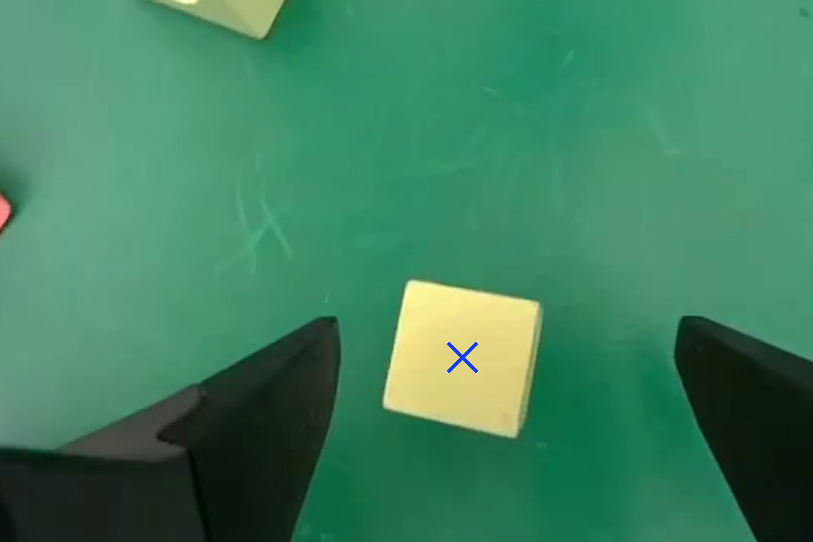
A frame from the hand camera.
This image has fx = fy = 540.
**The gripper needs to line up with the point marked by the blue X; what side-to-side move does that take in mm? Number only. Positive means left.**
+9

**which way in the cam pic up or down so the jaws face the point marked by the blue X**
down

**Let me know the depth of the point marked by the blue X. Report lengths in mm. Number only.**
126

